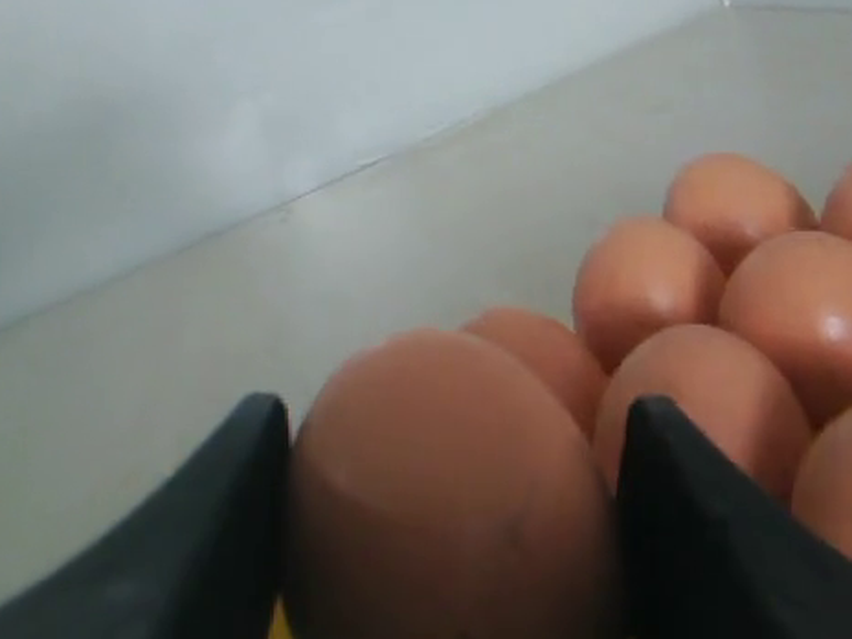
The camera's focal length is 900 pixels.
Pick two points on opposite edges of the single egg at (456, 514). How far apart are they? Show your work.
Actual span ≈ 3.6 cm
Edges: (291, 514), (608, 514)
Span in pixels = 608 - 291 = 317 px
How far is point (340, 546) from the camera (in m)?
0.09
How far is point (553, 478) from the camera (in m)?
0.10
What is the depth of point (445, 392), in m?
0.10
